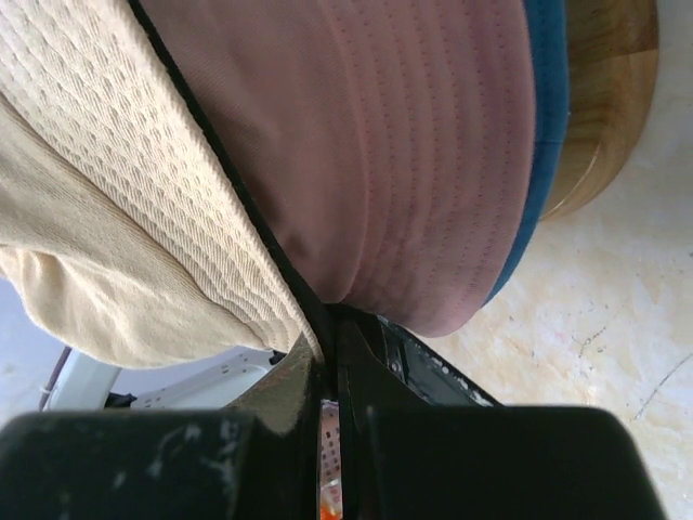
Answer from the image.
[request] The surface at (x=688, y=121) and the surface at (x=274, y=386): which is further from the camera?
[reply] The surface at (x=688, y=121)
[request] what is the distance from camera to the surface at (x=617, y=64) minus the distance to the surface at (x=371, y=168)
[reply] 35 millimeters
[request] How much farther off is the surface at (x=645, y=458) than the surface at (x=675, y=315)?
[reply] 38 millimeters
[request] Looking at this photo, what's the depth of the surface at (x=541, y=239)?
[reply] 247 millimeters
